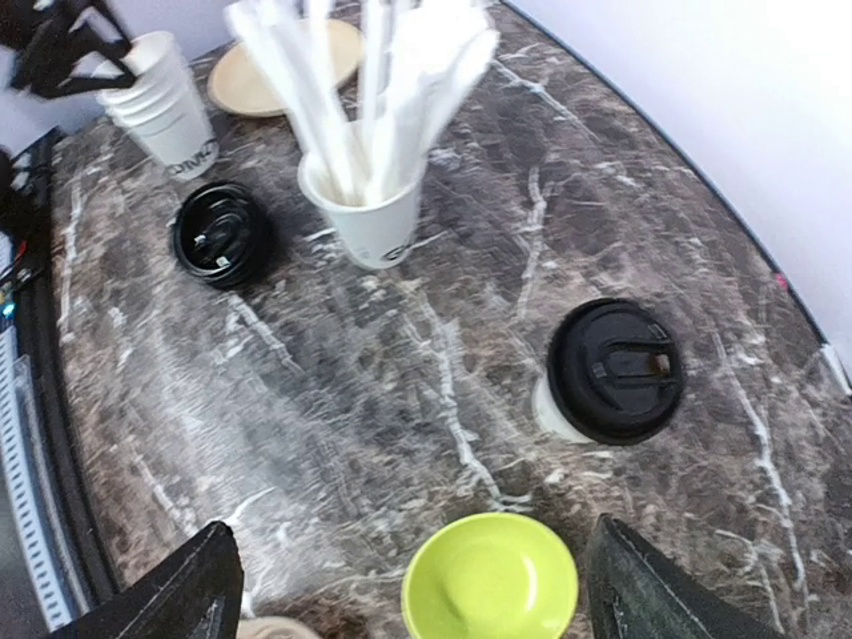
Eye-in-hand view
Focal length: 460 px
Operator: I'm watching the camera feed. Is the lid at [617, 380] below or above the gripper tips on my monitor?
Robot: above
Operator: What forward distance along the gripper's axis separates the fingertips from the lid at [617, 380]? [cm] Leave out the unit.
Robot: 13.4
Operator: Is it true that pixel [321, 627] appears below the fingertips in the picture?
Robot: yes
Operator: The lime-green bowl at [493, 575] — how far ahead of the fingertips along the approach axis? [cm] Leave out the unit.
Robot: 12.3
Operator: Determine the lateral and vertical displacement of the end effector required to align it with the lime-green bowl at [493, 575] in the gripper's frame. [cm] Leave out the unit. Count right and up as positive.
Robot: [5.7, -20.7]
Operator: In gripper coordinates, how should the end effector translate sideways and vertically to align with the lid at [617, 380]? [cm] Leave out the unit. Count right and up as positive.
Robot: [11.1, -4.2]
